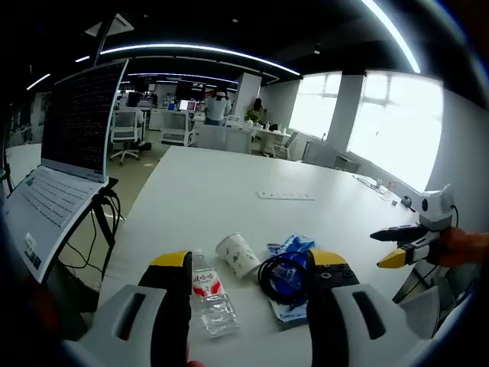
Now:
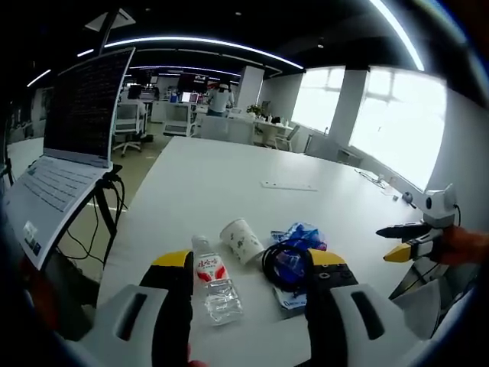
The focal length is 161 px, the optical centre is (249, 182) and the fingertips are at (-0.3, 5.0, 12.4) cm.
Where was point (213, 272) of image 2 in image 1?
[209, 287]
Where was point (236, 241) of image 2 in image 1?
[231, 256]
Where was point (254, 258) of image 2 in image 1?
[250, 272]
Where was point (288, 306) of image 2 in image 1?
[284, 319]
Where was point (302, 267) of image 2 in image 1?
[298, 279]
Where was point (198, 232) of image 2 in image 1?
[194, 247]
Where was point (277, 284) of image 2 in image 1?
[273, 297]
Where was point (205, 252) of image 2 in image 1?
[201, 267]
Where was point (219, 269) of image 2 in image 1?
[215, 284]
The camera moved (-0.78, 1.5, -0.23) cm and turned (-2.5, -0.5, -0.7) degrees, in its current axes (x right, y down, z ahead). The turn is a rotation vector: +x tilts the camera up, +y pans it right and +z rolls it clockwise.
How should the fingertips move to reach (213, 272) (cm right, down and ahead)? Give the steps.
In image 1: (209, 287)
Lens distortion: too large to triangulate
Estimated depth ≈ 21.8 cm
Right of the camera ≈ -5.4 cm
Down from the camera ≈ 14.0 cm
Offset = (right, down, depth) − fingertips = (-5.4, 14.0, 21.8) − (-0.3, 5.0, 12.4) = (-5.1, 9.0, 9.4) cm
Between the fingers? no
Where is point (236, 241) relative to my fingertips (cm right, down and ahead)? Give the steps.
In image 1: (231, 256)
Lens distortion: small
With the camera's turn undone = (231, 256) rotated by (2.5, 0.5, 0.7) degrees = (232, 247)
Disparity in y = 247 − 241 = 6 px, too small to triangulate
Estimated depth ≈ 29.4 cm
Right of the camera ≈ -2.4 cm
Down from the camera ≈ 11.5 cm
Offset = (right, down, depth) − fingertips = (-2.4, 11.5, 29.4) − (-0.3, 5.0, 12.4) = (-2.1, 6.5, 17.0) cm
Between the fingers? no
